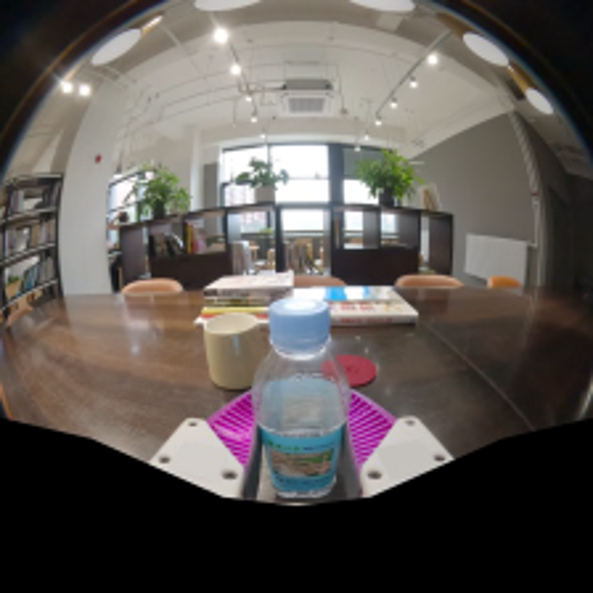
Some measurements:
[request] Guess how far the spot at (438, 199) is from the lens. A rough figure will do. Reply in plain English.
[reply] Looks like 1.6 metres.
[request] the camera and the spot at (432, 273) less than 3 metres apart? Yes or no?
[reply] yes
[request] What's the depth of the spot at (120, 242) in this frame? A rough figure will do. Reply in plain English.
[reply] The camera is 1.7 metres from the spot at (120, 242).
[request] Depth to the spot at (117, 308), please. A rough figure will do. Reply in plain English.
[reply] About 0.7 metres.
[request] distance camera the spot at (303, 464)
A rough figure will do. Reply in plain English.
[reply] Looks like 0.1 metres.
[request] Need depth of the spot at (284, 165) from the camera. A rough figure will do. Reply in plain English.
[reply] I'd say 5.5 metres.
